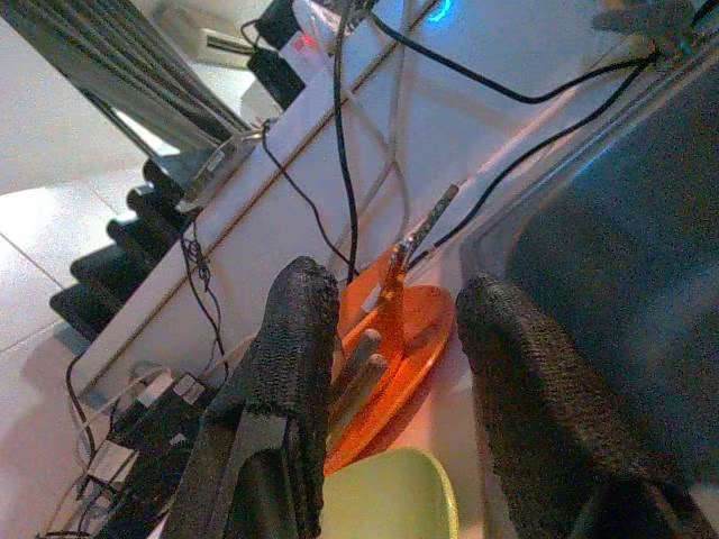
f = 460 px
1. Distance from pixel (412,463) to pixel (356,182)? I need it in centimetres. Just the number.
35.5
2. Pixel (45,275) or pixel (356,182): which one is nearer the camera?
pixel (356,182)
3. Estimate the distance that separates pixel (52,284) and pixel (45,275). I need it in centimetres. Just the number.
2.2
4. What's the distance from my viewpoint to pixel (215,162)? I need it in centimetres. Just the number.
48.9
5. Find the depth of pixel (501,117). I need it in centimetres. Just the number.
46.7
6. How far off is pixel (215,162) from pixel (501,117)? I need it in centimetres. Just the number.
30.6
